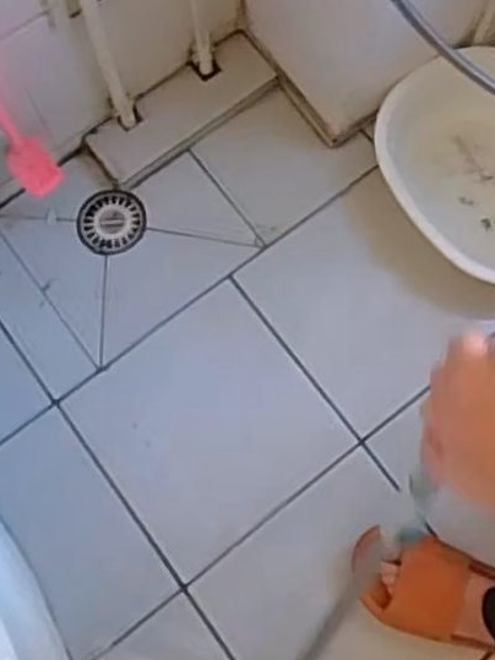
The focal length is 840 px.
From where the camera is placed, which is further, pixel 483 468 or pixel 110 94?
pixel 110 94

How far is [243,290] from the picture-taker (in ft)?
4.056

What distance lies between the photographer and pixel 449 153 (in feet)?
4.153

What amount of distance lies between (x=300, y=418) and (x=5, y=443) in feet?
1.350

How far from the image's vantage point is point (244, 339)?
1234 millimetres

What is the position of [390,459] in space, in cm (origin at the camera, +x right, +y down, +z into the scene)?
(19.5, 17.4, 116.7)

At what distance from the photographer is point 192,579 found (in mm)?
1141

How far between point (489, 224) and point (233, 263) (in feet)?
1.278

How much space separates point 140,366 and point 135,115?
0.380 meters

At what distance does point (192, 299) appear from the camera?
1.247 metres

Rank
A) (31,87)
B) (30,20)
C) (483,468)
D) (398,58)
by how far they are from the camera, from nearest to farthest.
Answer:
1. (483,468)
2. (30,20)
3. (31,87)
4. (398,58)

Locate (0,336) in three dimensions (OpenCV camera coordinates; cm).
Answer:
(-35.8, 0.7, 122.4)

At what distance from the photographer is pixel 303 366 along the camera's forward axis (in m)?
1.220

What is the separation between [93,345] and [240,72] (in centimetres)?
48.0

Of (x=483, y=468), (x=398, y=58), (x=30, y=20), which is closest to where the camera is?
(x=483, y=468)

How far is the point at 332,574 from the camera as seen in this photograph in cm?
113.7

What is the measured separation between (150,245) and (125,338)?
0.146 metres

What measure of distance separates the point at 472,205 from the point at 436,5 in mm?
306

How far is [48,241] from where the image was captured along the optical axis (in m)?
1.260

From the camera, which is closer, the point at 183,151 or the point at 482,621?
the point at 482,621

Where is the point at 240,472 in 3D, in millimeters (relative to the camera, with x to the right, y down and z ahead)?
(-9, 194, 1189)

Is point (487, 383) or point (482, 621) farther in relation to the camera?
point (482, 621)

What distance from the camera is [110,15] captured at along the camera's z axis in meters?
1.041
